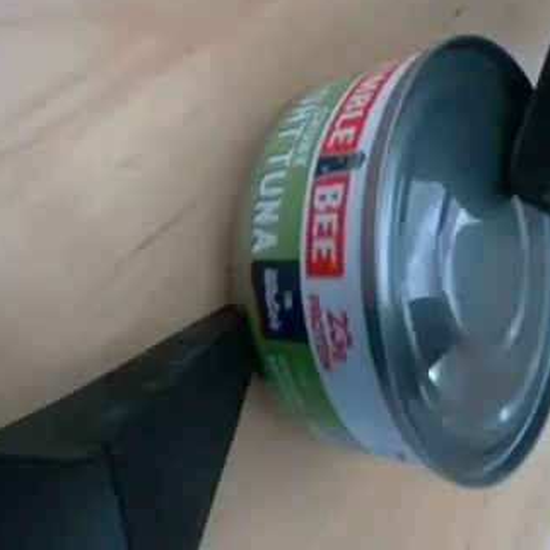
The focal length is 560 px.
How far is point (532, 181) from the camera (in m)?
0.110
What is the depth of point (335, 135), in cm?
9.6
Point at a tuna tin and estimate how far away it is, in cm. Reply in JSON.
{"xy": [405, 267], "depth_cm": 9.0}
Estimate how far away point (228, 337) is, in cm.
9.5
